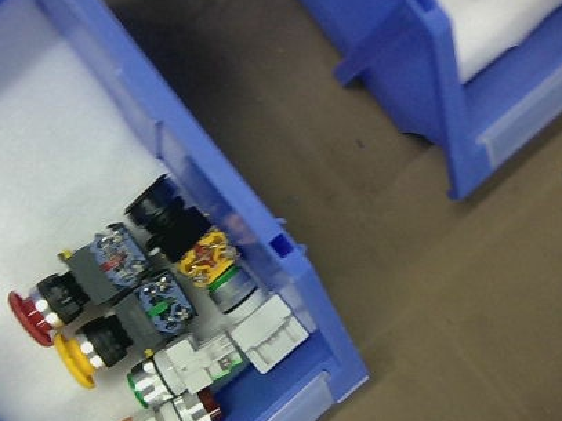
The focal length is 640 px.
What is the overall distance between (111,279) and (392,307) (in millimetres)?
206

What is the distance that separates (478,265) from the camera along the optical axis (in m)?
0.476

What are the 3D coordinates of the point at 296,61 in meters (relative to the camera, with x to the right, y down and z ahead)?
(0.010, -0.104, 0.456)

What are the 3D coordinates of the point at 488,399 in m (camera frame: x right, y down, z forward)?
(0.152, 0.139, 0.469)

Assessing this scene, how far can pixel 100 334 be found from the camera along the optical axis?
36.4 centimetres

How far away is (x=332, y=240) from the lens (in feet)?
1.508

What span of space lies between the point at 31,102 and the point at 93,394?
18.9 centimetres

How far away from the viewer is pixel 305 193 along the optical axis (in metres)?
0.456

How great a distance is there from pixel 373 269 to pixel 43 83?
0.257 metres

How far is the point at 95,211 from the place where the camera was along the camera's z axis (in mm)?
404

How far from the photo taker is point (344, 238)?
46.2 cm

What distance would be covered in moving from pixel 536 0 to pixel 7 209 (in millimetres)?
362

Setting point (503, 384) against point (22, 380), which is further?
point (503, 384)

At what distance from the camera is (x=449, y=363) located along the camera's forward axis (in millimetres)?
467

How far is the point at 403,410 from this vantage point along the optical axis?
46.0 centimetres

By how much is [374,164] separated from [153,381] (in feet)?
0.722

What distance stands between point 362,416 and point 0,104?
1.066 feet

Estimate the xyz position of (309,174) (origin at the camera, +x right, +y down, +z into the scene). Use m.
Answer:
(0.021, -0.025, 0.462)

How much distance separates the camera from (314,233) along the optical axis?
0.455 meters

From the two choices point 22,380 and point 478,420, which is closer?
point 22,380
